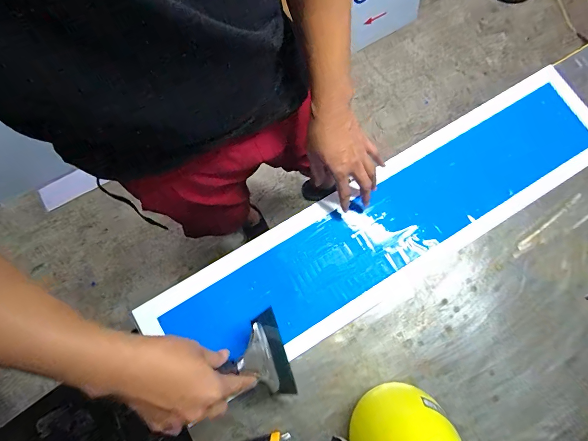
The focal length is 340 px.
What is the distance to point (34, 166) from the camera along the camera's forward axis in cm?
136.8

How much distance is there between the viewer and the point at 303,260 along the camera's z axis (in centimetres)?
58.9

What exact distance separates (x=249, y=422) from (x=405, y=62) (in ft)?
5.041

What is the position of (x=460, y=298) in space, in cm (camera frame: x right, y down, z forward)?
(28.5, 13.4, 58.1)

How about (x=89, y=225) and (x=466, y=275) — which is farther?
(x=89, y=225)

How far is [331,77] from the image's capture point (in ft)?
1.402

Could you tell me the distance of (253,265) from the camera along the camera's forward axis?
1.963ft

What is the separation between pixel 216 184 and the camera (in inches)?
20.64

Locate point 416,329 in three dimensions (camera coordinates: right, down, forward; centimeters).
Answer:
(20.5, 18.2, 56.9)

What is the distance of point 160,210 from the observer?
1.818 feet

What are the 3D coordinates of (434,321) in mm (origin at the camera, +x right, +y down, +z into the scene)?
(237, 170, 572)

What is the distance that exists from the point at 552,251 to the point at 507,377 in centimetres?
22.9

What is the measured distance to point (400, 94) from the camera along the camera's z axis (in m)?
1.504

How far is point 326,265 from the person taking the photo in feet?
1.924

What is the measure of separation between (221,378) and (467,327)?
419mm

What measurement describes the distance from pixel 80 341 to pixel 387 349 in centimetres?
43.8

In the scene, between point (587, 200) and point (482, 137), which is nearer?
point (587, 200)

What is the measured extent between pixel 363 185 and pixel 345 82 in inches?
6.50

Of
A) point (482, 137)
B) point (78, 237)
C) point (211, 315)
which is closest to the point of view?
point (211, 315)

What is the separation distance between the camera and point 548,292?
57.5 centimetres

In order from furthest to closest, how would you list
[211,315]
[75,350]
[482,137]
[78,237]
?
[78,237] > [482,137] > [211,315] > [75,350]

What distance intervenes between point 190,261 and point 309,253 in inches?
34.83
